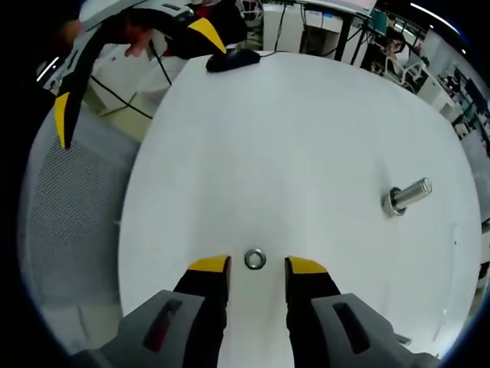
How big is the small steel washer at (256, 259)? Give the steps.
Physical span ≈ 1.8 cm
Endpoints: (244, 259), (266, 259)
Span in the image = 266 - 244 = 22 px
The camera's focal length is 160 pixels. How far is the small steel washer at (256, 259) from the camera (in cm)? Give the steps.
Depth = focal length × physical span / span in the image = 160 × 1.8 / 22 = 13.1 cm
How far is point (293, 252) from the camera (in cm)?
13.1
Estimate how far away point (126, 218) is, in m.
0.145
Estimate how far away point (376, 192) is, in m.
0.148
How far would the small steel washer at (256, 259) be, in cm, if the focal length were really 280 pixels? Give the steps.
Depth = focal length × physical span / span in the image = 280 × 1.8 / 22 = 22.9 cm
